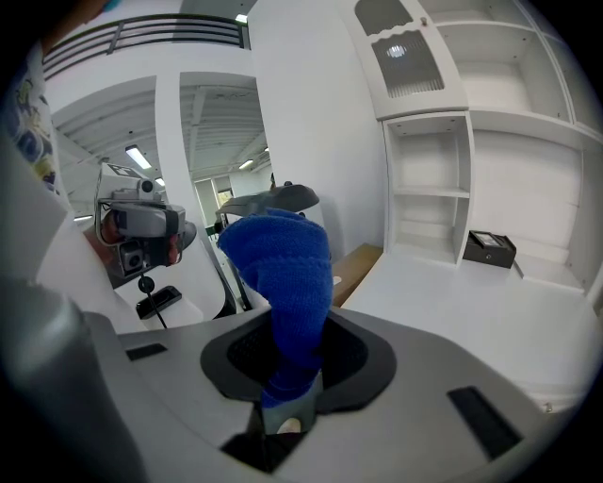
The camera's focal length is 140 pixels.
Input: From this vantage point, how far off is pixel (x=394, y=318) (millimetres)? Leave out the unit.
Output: 286
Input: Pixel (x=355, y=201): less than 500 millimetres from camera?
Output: No
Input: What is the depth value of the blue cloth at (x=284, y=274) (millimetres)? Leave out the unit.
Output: 77
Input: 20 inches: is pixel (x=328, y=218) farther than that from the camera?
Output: Yes
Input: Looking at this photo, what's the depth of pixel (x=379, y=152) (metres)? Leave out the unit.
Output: 0.583
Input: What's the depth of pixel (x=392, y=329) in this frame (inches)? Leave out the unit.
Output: 2.4
